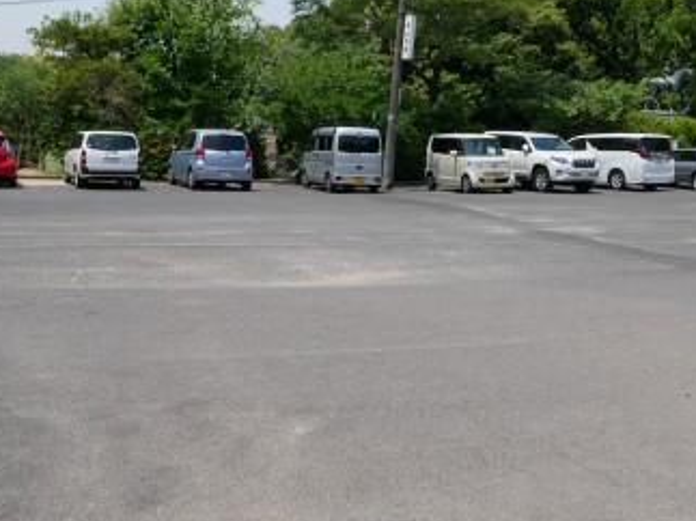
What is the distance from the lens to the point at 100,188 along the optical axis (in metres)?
33.2

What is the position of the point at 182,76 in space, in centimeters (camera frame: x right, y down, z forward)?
(-595, -665, 4088)

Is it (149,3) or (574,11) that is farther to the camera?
(574,11)

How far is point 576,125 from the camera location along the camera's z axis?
1820 inches

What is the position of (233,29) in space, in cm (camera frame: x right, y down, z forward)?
(-408, -835, 4067)

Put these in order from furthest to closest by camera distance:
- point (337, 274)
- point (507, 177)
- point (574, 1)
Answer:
point (574, 1), point (507, 177), point (337, 274)

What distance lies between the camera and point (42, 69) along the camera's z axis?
41.4m

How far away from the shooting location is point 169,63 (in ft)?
135

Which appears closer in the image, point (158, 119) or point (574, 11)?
point (158, 119)

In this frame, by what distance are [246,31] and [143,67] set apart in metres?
4.05

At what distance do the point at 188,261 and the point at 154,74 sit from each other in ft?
84.6

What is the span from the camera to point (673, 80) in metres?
52.1

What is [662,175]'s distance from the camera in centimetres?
3791

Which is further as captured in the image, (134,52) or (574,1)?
(574,1)

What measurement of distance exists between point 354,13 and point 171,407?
115ft

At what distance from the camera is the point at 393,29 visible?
4129 centimetres

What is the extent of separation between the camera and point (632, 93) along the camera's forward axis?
4622 cm

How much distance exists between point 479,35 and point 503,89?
2.36 meters

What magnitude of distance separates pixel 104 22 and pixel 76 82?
3.66m

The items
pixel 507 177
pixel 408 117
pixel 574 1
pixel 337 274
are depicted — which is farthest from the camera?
pixel 574 1

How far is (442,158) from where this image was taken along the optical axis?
3560 cm

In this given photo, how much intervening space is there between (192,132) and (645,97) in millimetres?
22395

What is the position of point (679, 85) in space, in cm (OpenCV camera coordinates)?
(1585, -840, 5227)
